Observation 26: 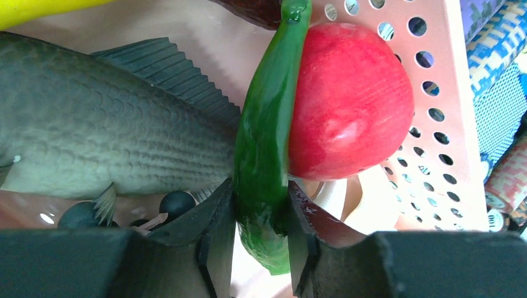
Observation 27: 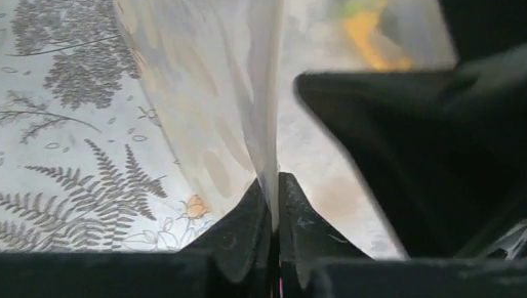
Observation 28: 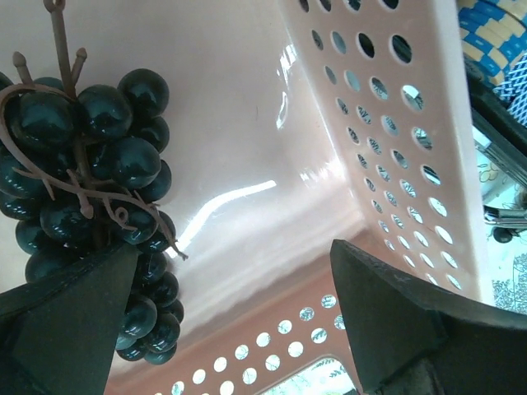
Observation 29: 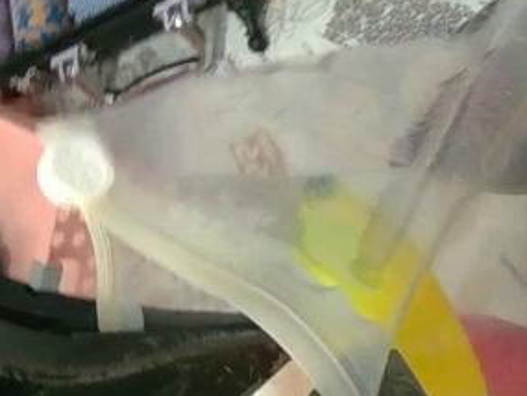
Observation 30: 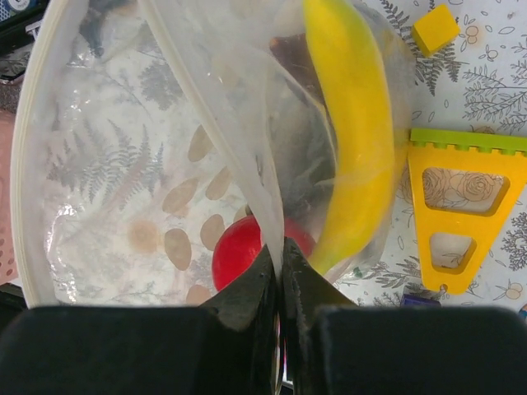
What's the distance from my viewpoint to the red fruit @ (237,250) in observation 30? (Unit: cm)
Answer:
approx. 22.8 centimeters
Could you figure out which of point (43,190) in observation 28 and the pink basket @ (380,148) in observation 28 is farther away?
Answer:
the pink basket @ (380,148) in observation 28
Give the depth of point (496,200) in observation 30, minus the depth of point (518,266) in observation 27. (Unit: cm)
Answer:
24.7 centimeters
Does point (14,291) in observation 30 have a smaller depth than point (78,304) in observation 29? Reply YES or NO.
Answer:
NO
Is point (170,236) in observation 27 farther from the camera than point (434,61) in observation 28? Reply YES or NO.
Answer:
YES
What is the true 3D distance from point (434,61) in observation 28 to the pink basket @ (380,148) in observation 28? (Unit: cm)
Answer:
approx. 5.7 centimeters
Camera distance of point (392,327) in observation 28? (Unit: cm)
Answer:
approx. 9.2 centimeters
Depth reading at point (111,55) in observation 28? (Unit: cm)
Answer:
approx. 13.5 centimeters
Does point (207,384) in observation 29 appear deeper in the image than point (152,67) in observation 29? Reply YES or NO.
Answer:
NO
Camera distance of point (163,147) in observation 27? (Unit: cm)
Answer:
approx. 33.9 centimeters
